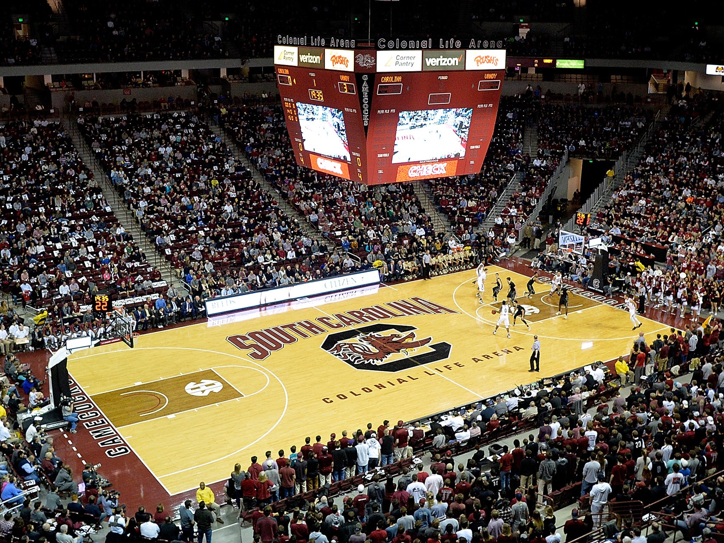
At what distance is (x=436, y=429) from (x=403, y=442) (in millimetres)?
987

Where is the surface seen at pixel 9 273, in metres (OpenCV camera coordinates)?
(-13.29, 0.06, 31.63)

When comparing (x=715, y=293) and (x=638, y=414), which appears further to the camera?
(x=715, y=293)

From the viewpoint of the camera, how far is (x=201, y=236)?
36.3 meters

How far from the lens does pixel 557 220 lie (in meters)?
43.1

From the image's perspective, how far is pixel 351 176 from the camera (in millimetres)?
28383

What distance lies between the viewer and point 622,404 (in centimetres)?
2135

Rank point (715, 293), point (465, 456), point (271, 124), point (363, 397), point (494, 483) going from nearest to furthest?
1. point (494, 483)
2. point (465, 456)
3. point (363, 397)
4. point (715, 293)
5. point (271, 124)

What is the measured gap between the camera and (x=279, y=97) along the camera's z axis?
4791cm

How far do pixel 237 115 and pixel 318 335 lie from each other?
62.5 feet

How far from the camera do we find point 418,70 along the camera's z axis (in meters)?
26.8

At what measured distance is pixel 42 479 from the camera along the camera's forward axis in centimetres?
1923

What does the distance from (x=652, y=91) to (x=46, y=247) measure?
34190 mm

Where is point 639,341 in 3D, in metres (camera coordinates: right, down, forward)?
(8.60, 2.19, 25.76)

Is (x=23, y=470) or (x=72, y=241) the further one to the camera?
(x=72, y=241)

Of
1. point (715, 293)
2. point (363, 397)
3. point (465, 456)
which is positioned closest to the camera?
point (465, 456)

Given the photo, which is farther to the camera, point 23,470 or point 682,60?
point 682,60

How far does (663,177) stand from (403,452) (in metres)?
25.7

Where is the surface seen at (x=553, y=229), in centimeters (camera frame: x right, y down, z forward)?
(958, -210, 4146)

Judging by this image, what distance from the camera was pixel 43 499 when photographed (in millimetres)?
18915

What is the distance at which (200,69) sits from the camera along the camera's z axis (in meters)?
48.2

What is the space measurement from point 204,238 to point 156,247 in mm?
2066

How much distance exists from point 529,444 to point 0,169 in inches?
1098
